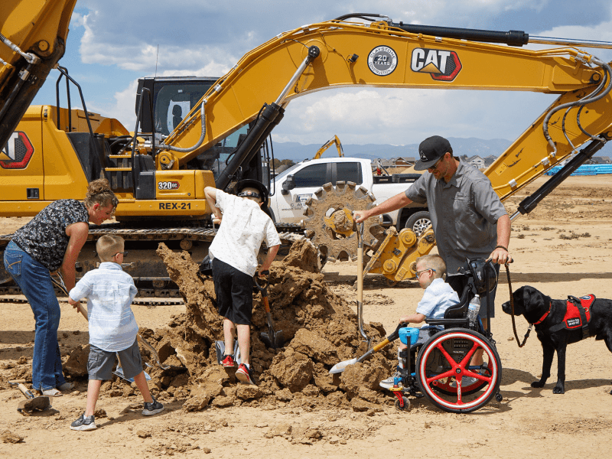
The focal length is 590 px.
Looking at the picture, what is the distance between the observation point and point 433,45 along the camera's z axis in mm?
9070

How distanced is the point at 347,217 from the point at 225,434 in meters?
5.96

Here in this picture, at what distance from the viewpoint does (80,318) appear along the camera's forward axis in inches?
313

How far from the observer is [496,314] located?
8.09 m

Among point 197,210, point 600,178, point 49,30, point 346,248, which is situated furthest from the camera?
point 600,178

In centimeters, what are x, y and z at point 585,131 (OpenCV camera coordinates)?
(451, -157, 958)

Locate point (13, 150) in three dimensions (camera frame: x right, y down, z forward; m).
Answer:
(-4.01, -1.08, 8.12)

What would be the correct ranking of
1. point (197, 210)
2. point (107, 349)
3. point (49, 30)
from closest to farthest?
1. point (107, 349)
2. point (49, 30)
3. point (197, 210)

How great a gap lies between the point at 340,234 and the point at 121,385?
5.35 m

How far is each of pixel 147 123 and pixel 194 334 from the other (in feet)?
16.4

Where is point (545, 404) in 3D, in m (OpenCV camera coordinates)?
(1.87, 1.37, 4.65)

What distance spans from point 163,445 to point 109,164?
5721 mm

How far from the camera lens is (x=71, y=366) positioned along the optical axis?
5.22 metres

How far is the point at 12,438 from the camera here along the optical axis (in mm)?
3961

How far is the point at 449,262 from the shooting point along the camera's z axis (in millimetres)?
4867

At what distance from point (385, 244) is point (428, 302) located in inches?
198

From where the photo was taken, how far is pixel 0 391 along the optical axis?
5.10 m

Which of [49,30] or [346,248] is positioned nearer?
[49,30]

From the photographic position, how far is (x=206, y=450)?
3.77m

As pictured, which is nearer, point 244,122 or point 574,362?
point 574,362

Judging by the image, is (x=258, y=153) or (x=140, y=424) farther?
(x=258, y=153)

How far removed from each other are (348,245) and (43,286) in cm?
566

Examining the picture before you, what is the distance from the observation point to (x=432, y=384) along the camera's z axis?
4.48m
